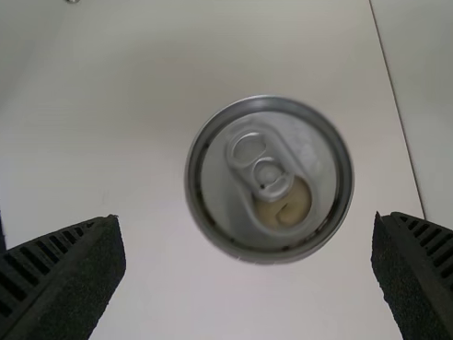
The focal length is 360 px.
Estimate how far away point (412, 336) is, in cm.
8.6
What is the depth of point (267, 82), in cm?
26.6
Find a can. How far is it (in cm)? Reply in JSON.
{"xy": [270, 170], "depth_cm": 25.6}
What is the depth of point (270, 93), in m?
0.265
